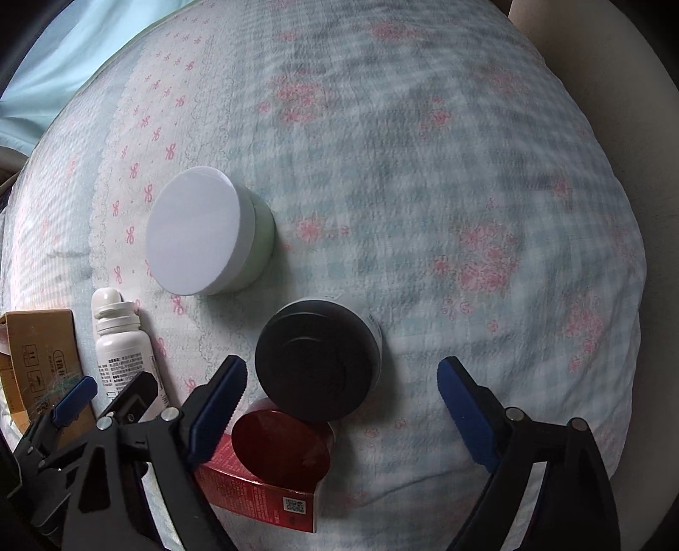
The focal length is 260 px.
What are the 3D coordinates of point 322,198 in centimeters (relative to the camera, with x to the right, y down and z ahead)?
(-0.8, -4.6, 13.3)

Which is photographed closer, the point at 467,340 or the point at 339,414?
the point at 339,414

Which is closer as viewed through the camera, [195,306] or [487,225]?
[487,225]

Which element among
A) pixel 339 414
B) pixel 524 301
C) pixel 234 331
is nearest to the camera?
pixel 339 414

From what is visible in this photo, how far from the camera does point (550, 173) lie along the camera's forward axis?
0.114m

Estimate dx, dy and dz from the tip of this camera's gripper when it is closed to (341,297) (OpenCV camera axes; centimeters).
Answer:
(0.1, -3.1, 0.2)

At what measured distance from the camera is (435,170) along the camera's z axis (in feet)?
0.408

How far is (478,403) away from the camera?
0.072 metres

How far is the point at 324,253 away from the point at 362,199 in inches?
1.36

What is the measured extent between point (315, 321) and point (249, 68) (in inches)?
7.98

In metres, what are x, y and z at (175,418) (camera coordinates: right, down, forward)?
(-0.052, 0.042, 0.063)

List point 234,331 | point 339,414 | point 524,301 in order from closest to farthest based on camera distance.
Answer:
point 339,414 < point 524,301 < point 234,331

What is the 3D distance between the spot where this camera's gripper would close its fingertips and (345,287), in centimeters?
3.6

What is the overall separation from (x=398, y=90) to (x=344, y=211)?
0.092 metres

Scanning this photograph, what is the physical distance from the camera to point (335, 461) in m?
0.129

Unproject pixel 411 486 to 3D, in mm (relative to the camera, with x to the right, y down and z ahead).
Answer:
(45, 124, 121)

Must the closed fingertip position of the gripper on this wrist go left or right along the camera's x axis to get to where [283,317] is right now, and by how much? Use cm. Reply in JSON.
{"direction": "left", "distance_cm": 2.1}

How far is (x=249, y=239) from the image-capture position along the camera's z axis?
0.112 m

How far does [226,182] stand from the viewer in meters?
0.104

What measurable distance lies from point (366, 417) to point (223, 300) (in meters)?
0.104

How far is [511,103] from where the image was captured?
11.8cm

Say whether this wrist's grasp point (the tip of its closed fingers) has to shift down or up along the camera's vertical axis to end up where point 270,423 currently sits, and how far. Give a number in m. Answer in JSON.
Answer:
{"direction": "down", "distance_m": 0.024}

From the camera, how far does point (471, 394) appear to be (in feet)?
0.254

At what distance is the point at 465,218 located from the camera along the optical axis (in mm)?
122

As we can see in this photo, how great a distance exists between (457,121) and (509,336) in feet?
0.419

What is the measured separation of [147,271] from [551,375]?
0.905 ft

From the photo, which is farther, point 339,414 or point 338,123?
point 338,123
